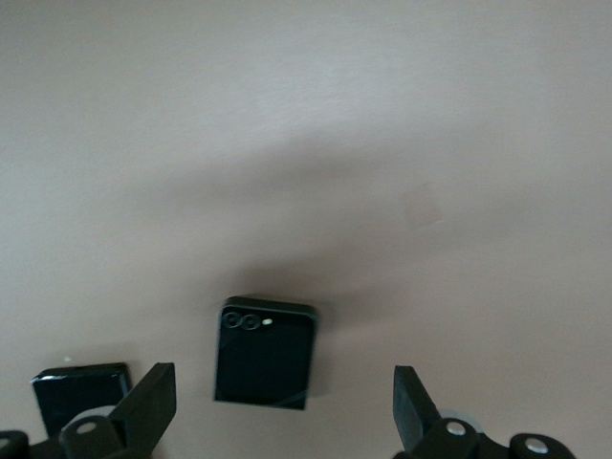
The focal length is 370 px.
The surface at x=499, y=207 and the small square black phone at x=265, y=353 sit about 7.8 in from each other.
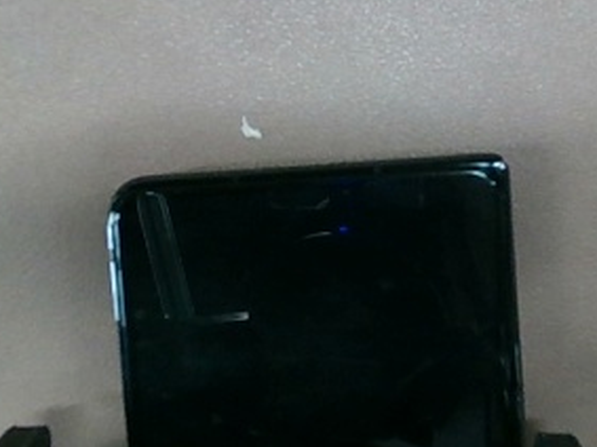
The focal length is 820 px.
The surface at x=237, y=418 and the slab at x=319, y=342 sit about 0.8 in from each other.
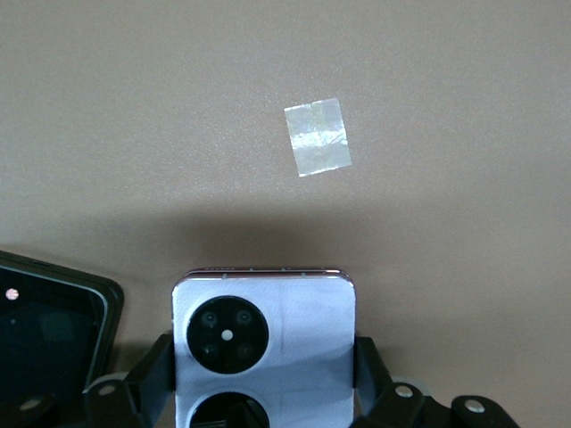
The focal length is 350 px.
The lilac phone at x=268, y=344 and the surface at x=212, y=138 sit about 3.5 in from each other.
